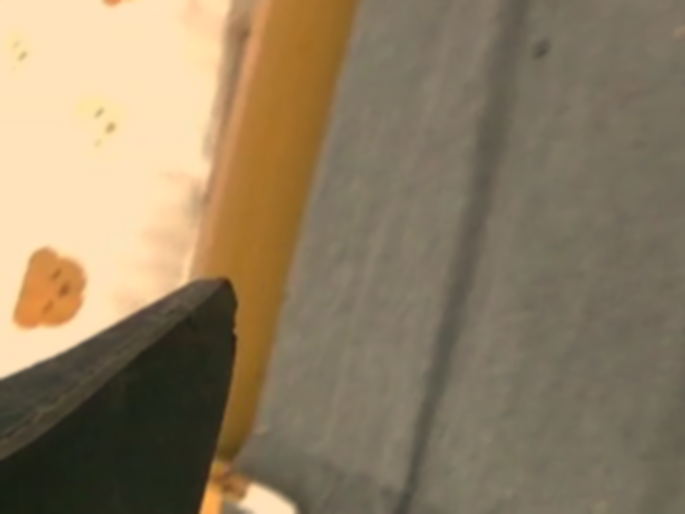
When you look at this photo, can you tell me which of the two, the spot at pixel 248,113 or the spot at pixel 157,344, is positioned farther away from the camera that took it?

the spot at pixel 248,113

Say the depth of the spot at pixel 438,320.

35.7 cm

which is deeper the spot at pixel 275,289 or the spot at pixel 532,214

the spot at pixel 275,289

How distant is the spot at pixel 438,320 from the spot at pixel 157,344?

24.2 cm

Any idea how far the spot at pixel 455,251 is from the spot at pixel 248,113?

11.8 cm

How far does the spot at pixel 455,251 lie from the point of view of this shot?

35.5 cm

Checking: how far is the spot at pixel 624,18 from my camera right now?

31.3 cm

